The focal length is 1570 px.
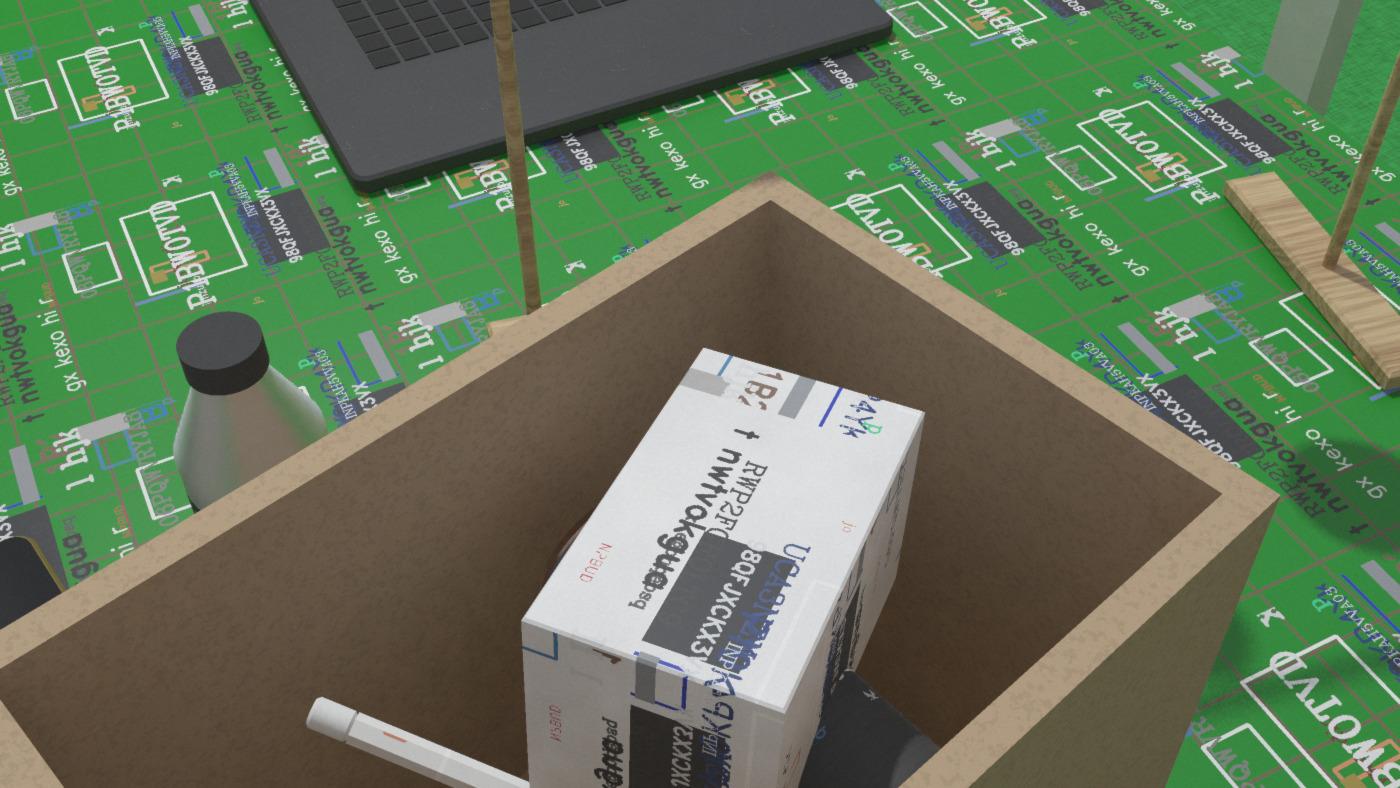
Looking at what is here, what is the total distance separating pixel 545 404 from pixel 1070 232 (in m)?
0.443

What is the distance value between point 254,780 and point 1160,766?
0.294 metres

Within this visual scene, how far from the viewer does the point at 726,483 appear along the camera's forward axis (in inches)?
17.26

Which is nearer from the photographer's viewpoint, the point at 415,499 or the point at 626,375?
the point at 415,499

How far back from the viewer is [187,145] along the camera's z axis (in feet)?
2.994

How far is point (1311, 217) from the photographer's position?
841mm

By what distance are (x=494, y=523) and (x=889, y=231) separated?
0.403 meters

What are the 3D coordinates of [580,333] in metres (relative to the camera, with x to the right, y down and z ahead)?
(-0.037, -0.019, 0.491)

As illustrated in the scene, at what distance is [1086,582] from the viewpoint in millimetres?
500

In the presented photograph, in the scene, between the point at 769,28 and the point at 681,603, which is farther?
the point at 769,28

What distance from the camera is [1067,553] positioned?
50.0 centimetres

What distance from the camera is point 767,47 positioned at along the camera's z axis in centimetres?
95.8

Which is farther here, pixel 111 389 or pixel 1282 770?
pixel 111 389

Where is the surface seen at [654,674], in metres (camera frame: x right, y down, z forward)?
(-0.011, 0.070, 0.390)

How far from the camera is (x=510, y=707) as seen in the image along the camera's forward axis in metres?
0.584

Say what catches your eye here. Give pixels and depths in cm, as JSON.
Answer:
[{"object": "box", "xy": [720, 585], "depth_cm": 40.9}]

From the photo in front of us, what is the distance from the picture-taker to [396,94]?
0.926m

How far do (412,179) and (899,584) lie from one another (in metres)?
0.426
